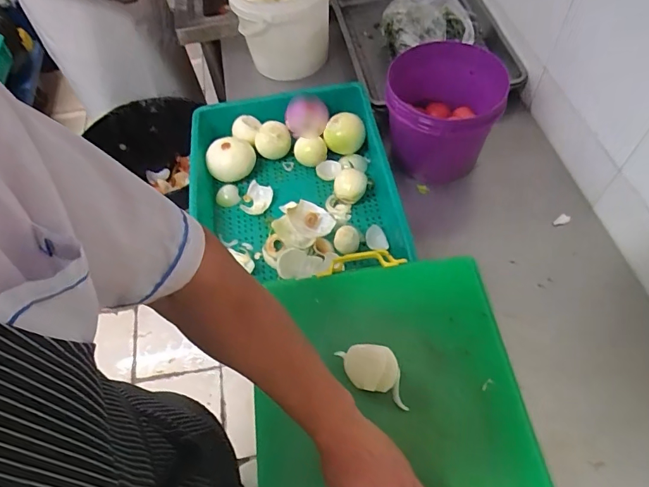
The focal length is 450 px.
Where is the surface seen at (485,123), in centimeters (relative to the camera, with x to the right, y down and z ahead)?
(28.3, -21.2, 79.6)

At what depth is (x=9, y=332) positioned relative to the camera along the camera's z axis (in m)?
0.251

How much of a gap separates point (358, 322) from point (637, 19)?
42.66 inches

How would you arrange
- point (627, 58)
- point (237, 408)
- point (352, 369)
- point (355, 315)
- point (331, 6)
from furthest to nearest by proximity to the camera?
point (237, 408) → point (627, 58) → point (331, 6) → point (355, 315) → point (352, 369)

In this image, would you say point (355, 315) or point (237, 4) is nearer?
point (355, 315)

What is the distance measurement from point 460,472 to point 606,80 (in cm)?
131.0

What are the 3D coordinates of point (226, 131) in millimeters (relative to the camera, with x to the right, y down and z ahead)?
(-209, -240, 970)

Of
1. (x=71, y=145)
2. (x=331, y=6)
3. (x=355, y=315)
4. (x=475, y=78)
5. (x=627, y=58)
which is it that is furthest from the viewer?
(x=627, y=58)

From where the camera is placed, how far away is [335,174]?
0.919 m

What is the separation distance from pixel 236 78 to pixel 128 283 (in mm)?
966

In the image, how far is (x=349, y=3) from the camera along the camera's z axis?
42.76 inches

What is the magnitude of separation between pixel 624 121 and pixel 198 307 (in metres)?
1.580

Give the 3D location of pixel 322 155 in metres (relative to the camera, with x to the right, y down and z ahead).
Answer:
(-0.003, -0.180, 0.930)

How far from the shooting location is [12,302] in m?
0.255

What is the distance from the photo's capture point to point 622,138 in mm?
1549

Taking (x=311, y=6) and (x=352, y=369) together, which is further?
(x=311, y=6)

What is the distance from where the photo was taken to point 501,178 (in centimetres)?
89.3

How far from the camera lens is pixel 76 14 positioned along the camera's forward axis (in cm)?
125.9

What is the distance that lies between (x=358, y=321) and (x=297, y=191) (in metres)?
0.368

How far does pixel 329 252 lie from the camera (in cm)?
82.5

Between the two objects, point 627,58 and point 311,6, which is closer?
point 311,6

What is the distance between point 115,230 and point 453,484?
49.0cm

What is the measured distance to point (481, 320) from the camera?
66.3 centimetres
